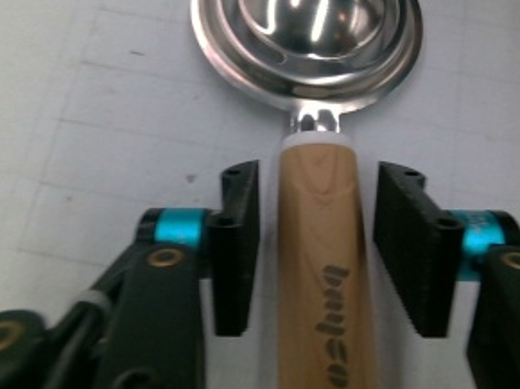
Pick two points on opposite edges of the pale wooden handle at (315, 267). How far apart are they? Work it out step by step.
Actual span ≈ 1.8 cm
Endpoints: (278, 267), (364, 267)
Apparent span = 364 − 278 = 86 px
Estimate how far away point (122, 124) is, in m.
0.117
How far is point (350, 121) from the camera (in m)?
0.115
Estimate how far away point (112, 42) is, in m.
0.123
